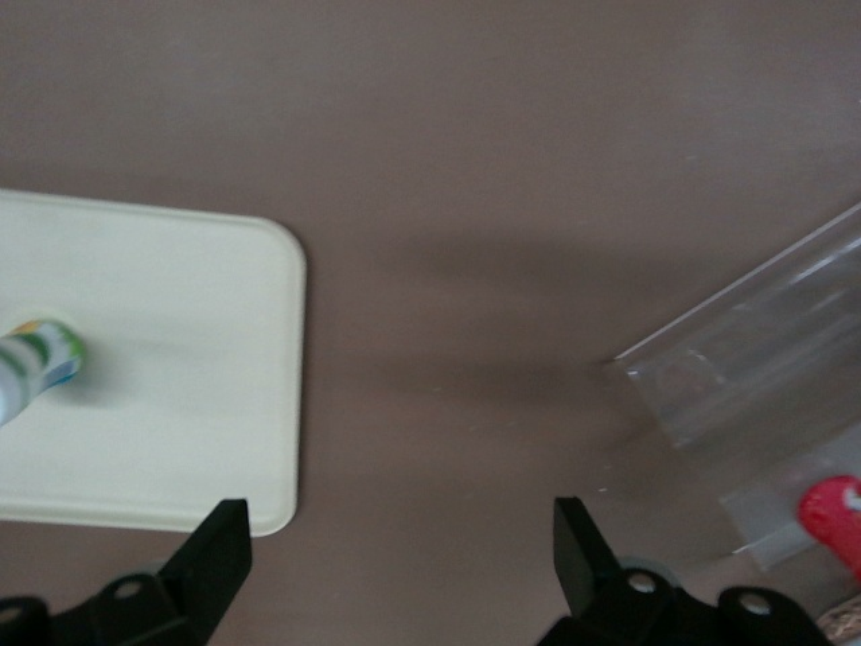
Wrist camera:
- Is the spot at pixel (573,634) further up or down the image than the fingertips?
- The spot at pixel (573,634) is further down in the image.
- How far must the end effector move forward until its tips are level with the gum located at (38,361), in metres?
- 0.194 metres more.
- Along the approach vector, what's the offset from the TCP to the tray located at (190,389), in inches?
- Roughly 9.8 inches ahead of the tips.
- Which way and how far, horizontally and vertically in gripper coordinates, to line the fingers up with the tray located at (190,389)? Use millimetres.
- The gripper should go 186 millimetres to the left and 31 millimetres down.
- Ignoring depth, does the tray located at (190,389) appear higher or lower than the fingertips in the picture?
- The tray located at (190,389) is higher in the picture.
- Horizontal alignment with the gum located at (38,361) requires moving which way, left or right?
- Pretty sure it's left.
